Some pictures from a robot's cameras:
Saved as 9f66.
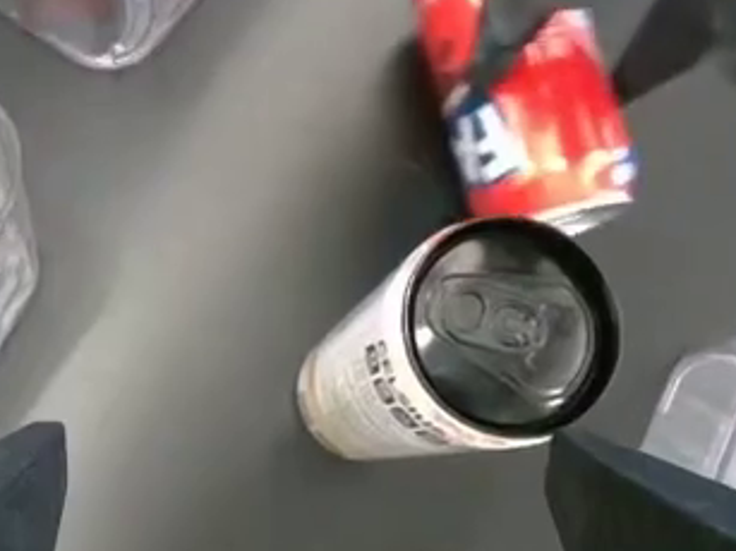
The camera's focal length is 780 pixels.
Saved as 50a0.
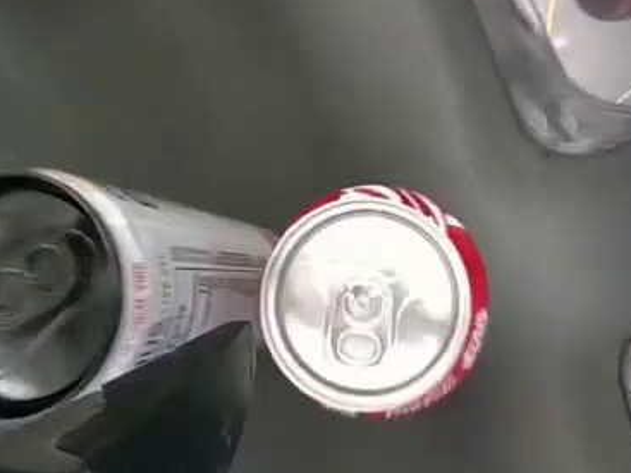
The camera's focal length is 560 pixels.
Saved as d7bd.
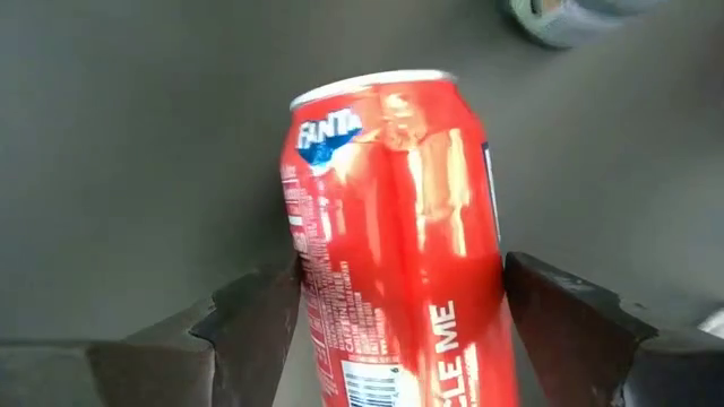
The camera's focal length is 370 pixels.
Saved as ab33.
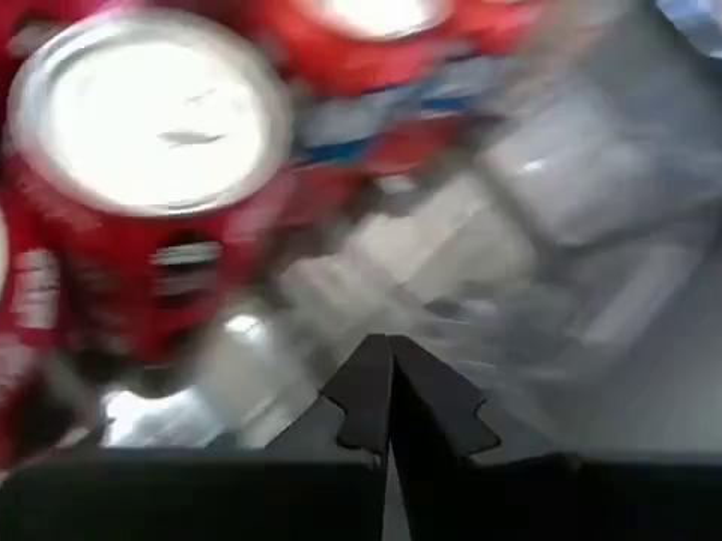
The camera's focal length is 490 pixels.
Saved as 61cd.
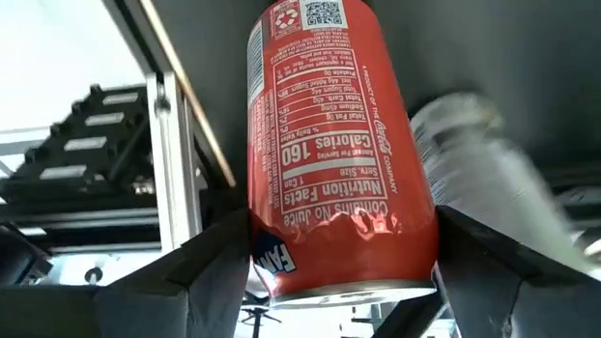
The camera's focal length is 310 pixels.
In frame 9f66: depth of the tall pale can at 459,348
19 cm
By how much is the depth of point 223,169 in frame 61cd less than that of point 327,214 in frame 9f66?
11 cm
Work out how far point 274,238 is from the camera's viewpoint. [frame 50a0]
25 cm
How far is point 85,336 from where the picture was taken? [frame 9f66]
32 cm
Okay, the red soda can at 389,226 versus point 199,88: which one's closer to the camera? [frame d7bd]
the red soda can at 389,226
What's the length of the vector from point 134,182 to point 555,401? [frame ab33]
25 cm
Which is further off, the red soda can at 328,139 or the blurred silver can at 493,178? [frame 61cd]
the blurred silver can
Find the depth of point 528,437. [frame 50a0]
24 cm
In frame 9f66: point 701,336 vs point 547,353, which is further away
point 701,336
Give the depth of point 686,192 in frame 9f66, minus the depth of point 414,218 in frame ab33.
13 cm
